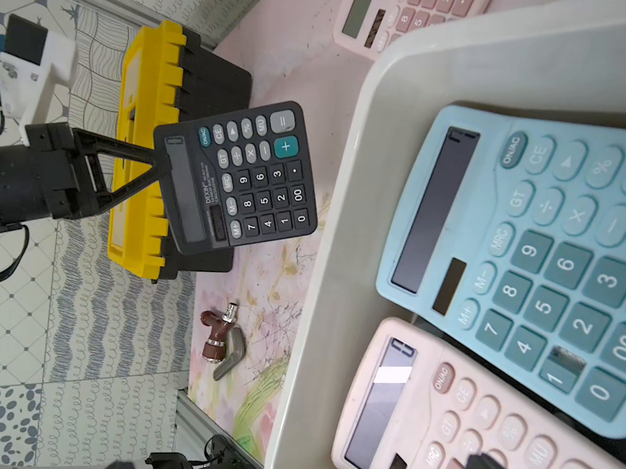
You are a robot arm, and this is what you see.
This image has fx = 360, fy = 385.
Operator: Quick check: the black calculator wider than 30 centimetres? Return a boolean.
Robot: false
